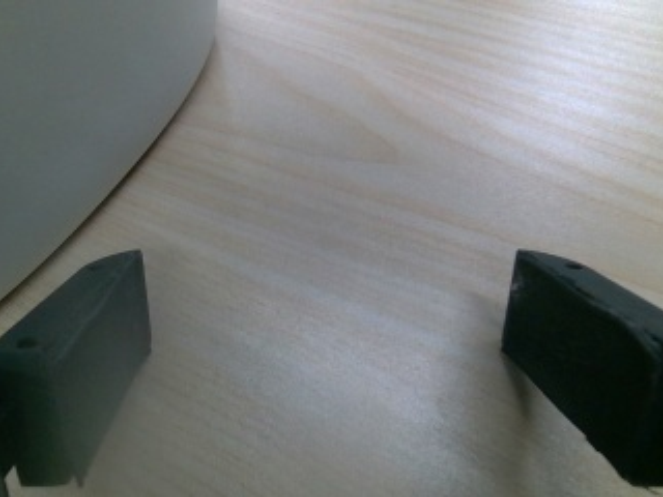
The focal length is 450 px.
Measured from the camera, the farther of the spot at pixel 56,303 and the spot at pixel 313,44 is the spot at pixel 313,44.
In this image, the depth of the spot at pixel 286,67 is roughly 14.6 cm.
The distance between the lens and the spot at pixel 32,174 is 9.4 cm.
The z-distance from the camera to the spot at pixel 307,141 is 13.2 cm.
